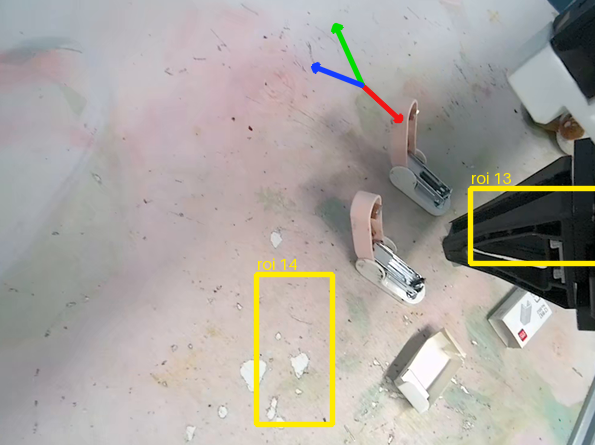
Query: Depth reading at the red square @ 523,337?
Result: Around 34.2 cm
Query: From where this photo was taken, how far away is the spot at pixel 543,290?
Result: Around 22.4 cm
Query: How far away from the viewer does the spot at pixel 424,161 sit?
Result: Around 39.5 cm
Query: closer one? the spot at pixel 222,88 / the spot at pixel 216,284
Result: The spot at pixel 216,284
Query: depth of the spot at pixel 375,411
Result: Around 29.7 cm
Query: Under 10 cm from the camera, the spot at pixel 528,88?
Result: No
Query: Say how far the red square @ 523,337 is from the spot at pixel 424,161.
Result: Around 17.7 cm
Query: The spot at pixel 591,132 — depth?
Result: Around 17.4 cm
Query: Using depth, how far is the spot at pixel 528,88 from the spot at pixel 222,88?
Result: Around 25.9 cm
